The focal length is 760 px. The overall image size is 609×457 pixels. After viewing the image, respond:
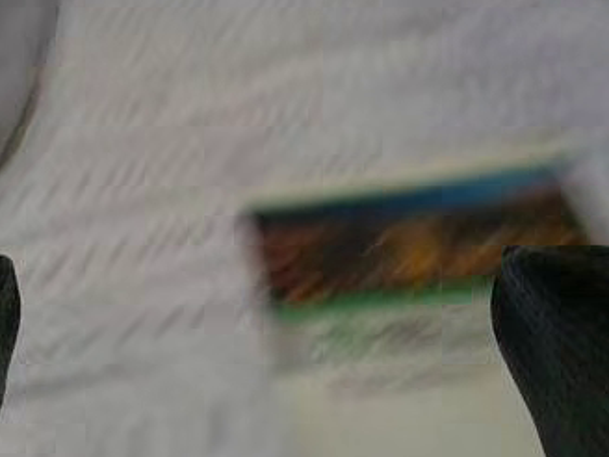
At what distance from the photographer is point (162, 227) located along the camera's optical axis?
17.25 inches

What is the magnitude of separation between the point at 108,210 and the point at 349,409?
0.194 m

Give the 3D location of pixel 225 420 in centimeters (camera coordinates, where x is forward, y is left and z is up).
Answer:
(34.7, 3.7, -8.9)

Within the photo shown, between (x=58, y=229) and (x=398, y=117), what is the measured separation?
0.765 ft

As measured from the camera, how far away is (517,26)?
58.6 cm

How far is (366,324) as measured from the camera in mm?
388

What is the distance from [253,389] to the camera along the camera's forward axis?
1.181 feet

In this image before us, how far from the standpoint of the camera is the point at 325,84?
21.29 inches

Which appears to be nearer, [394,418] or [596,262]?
[596,262]

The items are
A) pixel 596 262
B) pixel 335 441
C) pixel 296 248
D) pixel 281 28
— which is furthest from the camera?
pixel 281 28

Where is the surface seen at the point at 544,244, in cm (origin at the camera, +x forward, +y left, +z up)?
(42.6, -12.8, -0.8)

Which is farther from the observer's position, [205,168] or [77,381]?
[205,168]

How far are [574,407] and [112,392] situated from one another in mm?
301

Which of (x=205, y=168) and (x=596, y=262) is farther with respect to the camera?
(x=205, y=168)

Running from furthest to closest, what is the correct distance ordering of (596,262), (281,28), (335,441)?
(281,28) > (335,441) > (596,262)

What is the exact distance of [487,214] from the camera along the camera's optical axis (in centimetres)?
44.3

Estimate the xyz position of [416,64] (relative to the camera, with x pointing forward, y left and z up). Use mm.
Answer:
(556, -79, 119)

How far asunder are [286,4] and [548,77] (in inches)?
8.47

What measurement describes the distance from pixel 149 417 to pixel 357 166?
20.9 centimetres

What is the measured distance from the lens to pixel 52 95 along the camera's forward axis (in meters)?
0.538

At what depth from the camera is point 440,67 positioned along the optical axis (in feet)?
1.808

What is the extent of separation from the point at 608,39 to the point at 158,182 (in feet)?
1.131

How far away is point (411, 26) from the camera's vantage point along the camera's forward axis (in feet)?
1.941
